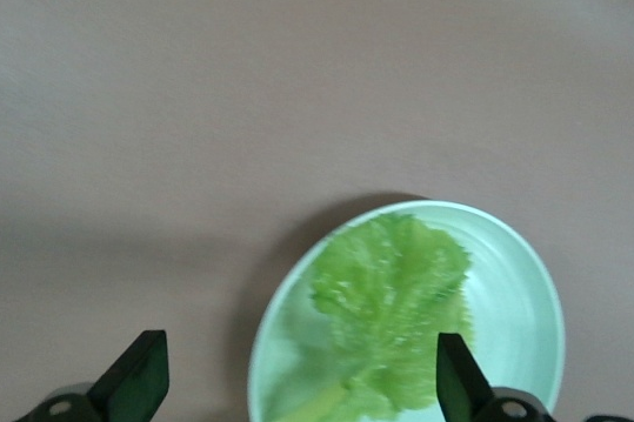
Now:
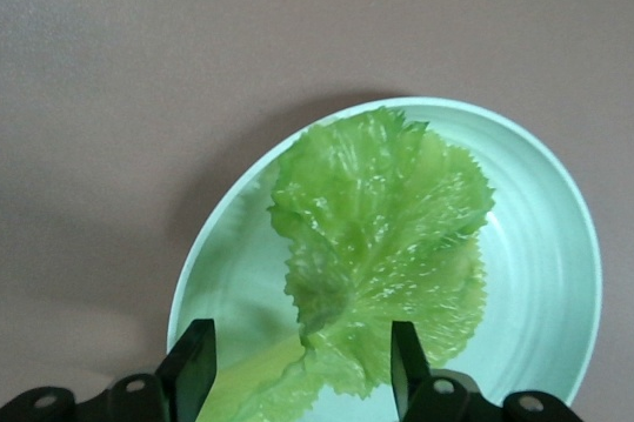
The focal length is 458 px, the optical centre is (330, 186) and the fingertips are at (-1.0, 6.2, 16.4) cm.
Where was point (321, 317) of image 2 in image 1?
[353, 366]
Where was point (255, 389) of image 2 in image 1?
out of view
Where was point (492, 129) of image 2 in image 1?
[461, 213]
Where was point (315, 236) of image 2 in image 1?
[344, 312]
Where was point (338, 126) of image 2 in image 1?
[351, 232]
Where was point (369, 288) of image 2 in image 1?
[386, 339]
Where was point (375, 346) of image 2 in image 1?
[396, 381]
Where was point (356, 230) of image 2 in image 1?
[372, 299]
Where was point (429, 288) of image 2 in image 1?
[431, 333]
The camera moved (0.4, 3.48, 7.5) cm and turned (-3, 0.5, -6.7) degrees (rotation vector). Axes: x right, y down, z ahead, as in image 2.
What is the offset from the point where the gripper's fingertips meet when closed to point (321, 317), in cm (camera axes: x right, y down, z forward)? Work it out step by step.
In image 1: (353, 366)
Lens distortion: small, but the parallax is too slight for a reliable depth
Estimated depth ≈ 17.1 cm
Right of the camera = (x - centre x) × depth / focal length = (321 - 330) × 17.1 / 458 = -0.3 cm
Down from the camera = (y - centre y) × depth / focal length = (317 - 186) × 17.1 / 458 = 4.9 cm
Offset = (right, down, depth) - fingertips = (-0.3, 4.9, 17.1) - (-1.0, 6.2, 16.4) = (0.7, -1.3, 0.7) cm
Between the fingers? maybe
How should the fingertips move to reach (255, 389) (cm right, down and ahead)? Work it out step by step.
In image 1: out of view, so can't triangulate
Estimated depth ≈ 17.2 cm
Right of the camera = (x - centre x) × depth / focal length = (255 - 330) × 17.2 / 458 = -2.8 cm
Down from the camera = (y - centre y) × depth / focal length = (389 - 186) × 17.2 / 458 = 7.6 cm
Offset = (right, down, depth) - fingertips = (-2.8, 7.6, 17.2) - (-1.0, 6.2, 16.4) = (-1.8, 1.4, 0.8) cm
Between the fingers? maybe
